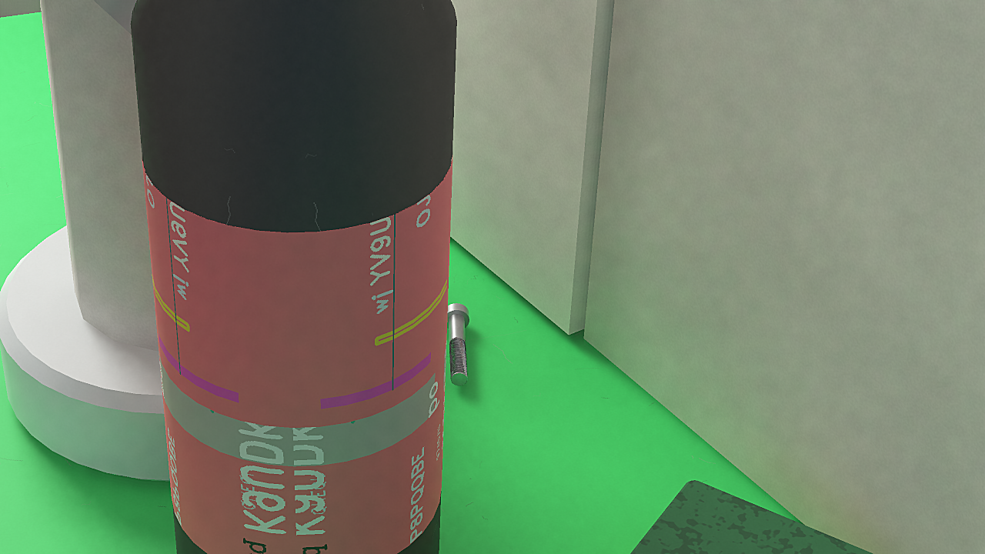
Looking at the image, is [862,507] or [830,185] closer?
[830,185]

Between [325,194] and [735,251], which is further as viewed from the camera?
[735,251]

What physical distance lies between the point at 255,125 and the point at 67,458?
0.214 m

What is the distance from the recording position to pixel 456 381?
57.8 cm

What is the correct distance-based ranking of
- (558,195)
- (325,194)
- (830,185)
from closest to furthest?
(325,194) < (830,185) < (558,195)

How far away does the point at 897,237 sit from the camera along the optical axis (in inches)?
17.98

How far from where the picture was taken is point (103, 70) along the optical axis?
0.480m

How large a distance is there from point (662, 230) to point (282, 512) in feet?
0.573

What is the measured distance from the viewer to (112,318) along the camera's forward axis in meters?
0.532

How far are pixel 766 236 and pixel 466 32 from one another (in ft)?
0.495

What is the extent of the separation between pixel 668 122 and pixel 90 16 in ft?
0.585

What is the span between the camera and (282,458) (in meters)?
0.423

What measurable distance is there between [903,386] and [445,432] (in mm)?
159

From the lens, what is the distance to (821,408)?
50.6cm

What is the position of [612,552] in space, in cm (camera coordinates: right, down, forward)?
(3.7, 8.5, 51.8)

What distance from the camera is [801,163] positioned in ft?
1.576

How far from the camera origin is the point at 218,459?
429 mm

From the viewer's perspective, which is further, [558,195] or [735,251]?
[558,195]

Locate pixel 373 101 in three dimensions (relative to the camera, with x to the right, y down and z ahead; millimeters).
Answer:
(-26, -39, 372)

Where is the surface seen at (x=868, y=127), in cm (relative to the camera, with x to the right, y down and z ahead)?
(10.1, -4.0, 45.4)

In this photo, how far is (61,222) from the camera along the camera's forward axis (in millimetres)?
656

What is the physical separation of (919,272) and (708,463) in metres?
0.126

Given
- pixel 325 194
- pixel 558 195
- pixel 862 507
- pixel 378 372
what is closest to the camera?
pixel 325 194
